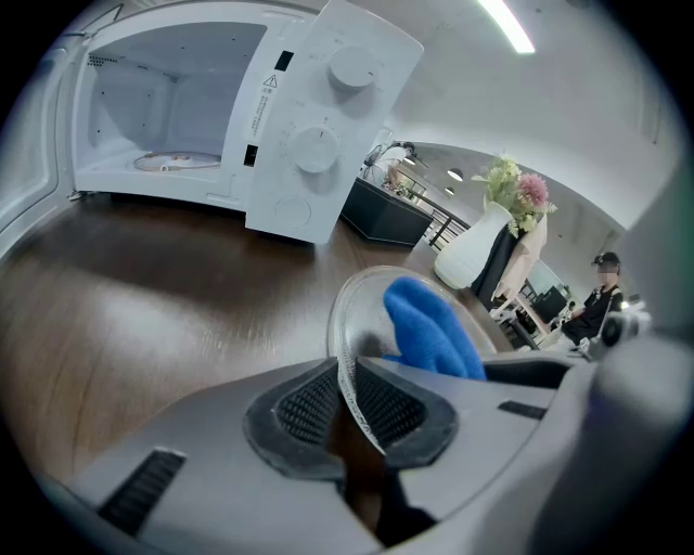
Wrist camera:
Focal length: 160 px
Depth check: which is nearer the camera, point (278,133) or point (448,196)? Answer: point (278,133)
Say how far point (448,196) is from point (296,189). In meters, please. Digits only. Answer: 5.160
What's the depth of point (364,239) in this frame (meters)? Digits only. Answer: 0.314
Please give distance of point (348,417) from point (278,133). In meters, please. Digits only. Answer: 0.239
Check whether point (343,315) lies at a greater depth than point (348,417). Yes or no? Answer: yes
What is the distance between the camera and point (405,330) (meters)? Digits only. Answer: 0.090
